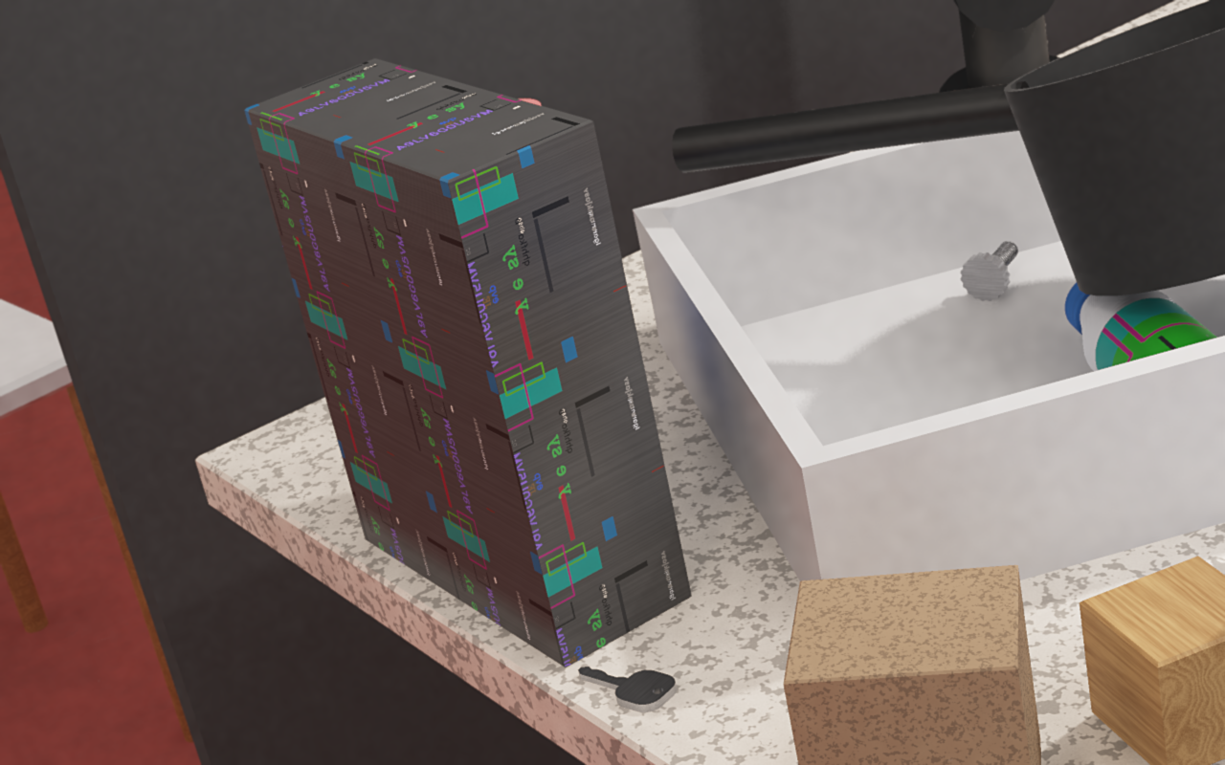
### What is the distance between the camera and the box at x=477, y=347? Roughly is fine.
81 cm.

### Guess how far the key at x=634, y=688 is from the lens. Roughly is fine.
84 cm.

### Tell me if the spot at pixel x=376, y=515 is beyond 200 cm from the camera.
No.

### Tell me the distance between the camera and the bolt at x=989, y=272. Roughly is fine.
107 cm.

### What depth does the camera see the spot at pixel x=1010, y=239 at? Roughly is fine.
112 cm.

